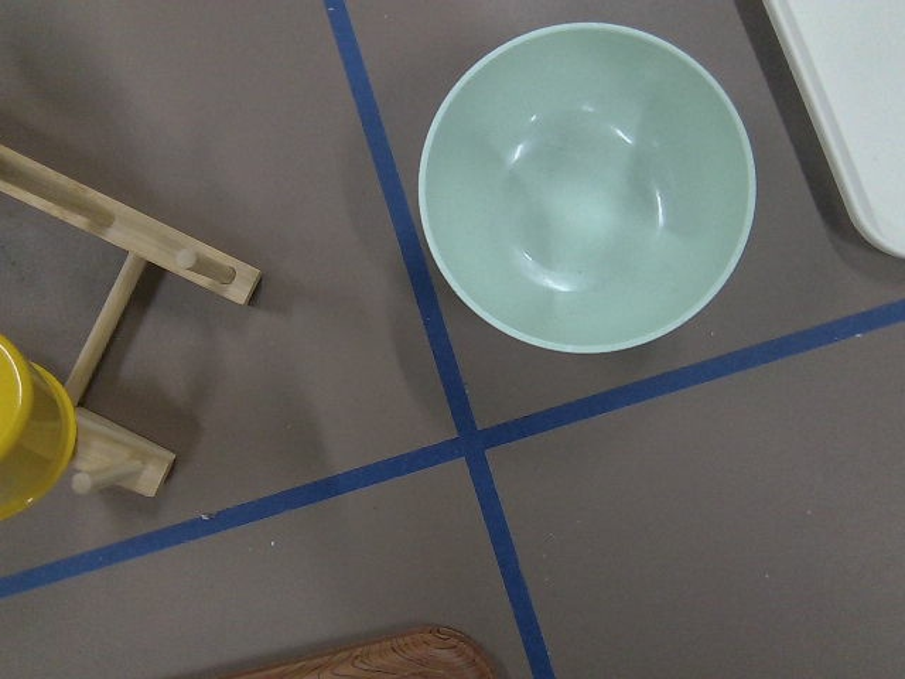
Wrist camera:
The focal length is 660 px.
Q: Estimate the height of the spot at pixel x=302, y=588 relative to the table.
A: It's 0.0 centimetres up.
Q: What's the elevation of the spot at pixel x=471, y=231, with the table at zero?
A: Its height is 2.8 centimetres.
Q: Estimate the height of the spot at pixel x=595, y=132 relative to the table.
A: Its height is 1.8 centimetres.
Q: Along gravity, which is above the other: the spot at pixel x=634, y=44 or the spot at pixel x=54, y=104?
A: The spot at pixel x=634, y=44 is higher.
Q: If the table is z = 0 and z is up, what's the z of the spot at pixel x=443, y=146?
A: It's 4.8 centimetres up.
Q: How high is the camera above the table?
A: The camera is at 32.1 centimetres.
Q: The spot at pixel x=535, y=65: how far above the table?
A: Its height is 4.6 centimetres.
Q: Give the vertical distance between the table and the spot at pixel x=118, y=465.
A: It's 3.0 centimetres up.
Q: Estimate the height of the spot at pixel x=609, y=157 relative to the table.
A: It's 1.6 centimetres up.
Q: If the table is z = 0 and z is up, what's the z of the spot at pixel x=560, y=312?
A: It's 2.2 centimetres up.
